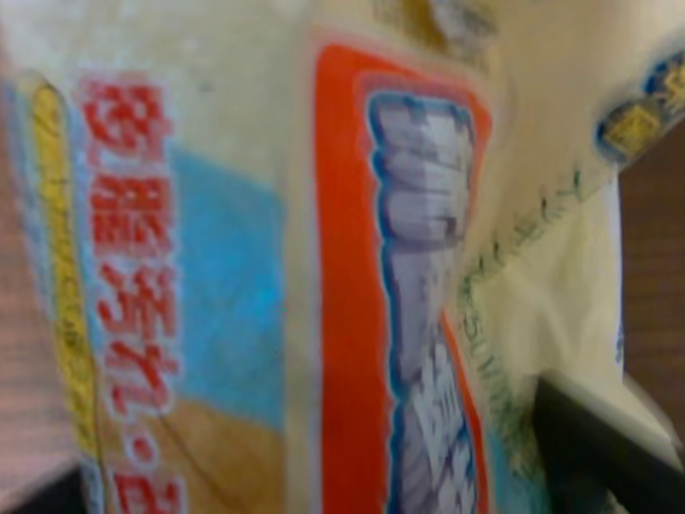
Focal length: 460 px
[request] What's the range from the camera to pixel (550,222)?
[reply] 0.111 metres
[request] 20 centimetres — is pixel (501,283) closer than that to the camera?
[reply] yes
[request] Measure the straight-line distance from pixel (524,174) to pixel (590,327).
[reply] 0.041 metres
